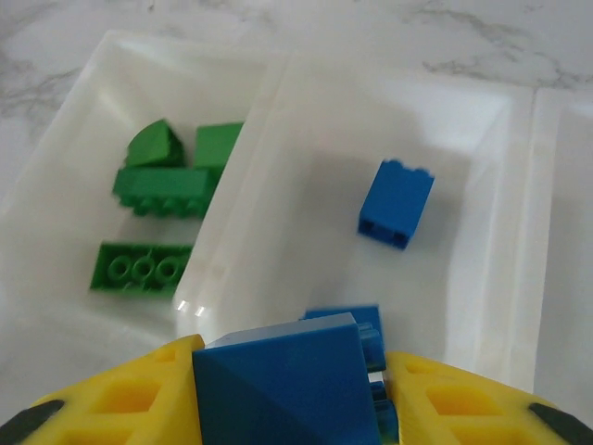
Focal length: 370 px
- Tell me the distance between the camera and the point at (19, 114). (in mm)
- 316mm
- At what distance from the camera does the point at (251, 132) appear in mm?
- 182mm
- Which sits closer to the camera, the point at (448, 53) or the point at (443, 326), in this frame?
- The point at (443, 326)
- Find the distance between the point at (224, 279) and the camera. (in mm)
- 155mm
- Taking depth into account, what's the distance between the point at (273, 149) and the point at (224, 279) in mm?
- 66mm
